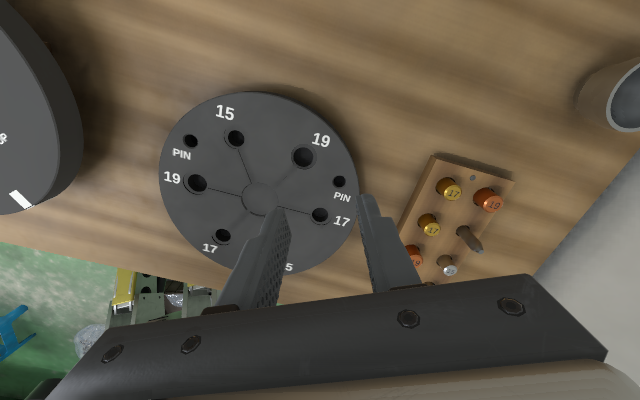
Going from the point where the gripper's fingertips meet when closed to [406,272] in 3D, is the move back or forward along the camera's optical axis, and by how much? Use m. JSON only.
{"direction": "back", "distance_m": 0.069}

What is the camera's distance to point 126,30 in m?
0.227

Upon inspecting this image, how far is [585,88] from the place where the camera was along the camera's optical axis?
222 mm

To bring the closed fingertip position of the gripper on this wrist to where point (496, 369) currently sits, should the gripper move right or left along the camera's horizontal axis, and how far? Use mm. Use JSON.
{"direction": "right", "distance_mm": 29}

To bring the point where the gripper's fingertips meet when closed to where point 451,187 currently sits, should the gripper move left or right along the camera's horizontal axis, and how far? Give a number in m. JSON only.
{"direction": "right", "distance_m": 0.126}

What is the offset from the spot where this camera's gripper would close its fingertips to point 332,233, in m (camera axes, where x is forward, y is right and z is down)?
(0.132, 0.013, 0.028)

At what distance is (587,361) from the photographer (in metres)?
0.042

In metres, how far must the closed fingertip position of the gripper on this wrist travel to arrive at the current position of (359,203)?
0.027

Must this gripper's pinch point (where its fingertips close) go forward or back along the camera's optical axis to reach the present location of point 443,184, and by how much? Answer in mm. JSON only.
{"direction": "forward", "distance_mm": 103}

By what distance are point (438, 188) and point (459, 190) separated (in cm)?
2.1

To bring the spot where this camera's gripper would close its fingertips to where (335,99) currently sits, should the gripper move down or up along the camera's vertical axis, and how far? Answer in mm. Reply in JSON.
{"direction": "up", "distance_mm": 107}

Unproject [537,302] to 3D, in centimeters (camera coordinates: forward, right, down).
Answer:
(5.2, 4.4, 2.1)

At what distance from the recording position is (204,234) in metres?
0.289

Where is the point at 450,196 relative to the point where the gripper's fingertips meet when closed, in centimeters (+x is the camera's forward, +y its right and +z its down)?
(9.7, 12.6, -1.3)

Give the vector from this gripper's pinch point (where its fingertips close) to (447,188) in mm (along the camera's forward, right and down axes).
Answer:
(95, 122, -21)

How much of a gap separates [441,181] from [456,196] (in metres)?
0.022

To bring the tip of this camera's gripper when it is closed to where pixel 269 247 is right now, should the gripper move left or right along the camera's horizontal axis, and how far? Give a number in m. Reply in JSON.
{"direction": "left", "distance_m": 0.024}

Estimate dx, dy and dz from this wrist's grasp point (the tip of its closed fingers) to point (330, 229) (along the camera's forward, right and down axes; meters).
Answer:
(0.129, 0.010, 0.023)

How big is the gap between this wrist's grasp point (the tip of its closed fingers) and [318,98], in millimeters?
144

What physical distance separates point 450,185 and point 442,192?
1.0 centimetres
